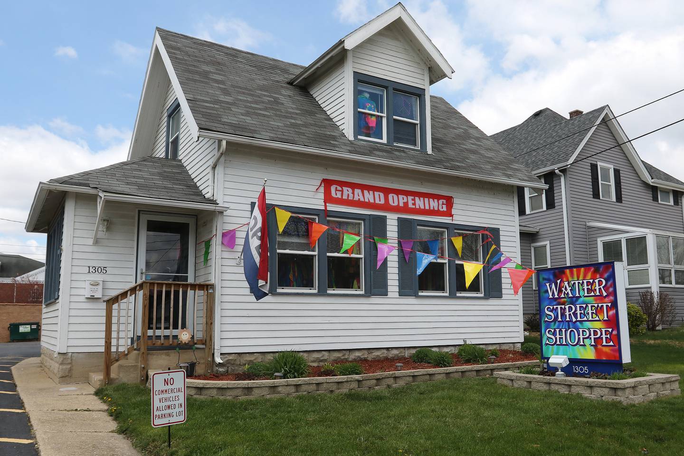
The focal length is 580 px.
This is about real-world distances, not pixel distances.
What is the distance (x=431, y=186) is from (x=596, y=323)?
16.0 feet

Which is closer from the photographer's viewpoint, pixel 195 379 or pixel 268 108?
pixel 195 379

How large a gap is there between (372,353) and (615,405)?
15.6ft

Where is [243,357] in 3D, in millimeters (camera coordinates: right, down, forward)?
(-1664, 2203, 9844)

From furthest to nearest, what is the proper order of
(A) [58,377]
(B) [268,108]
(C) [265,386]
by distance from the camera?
(B) [268,108] > (A) [58,377] > (C) [265,386]

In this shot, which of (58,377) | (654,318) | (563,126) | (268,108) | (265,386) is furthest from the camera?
(563,126)

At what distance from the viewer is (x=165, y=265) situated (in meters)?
11.0

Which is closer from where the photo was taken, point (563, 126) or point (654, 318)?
point (654, 318)

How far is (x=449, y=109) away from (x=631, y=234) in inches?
328

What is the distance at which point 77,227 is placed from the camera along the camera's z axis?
1014cm

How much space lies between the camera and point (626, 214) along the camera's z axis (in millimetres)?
22766

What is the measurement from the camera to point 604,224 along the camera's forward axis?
21.5 metres

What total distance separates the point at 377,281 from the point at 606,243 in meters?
12.7

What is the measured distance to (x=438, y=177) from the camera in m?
12.5

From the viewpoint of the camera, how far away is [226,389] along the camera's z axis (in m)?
8.09

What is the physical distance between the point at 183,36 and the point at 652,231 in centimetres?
1598

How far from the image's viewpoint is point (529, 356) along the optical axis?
11.9m

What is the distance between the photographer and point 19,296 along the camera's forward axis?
34469mm

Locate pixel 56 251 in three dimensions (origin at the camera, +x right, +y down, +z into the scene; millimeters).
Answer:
(-5877, 484, 11938)

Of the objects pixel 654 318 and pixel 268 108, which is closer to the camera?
pixel 268 108

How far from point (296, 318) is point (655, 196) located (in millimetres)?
19633

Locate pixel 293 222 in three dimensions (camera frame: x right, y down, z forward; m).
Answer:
(-0.91, -0.10, 10.79)

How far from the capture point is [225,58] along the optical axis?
1337 cm
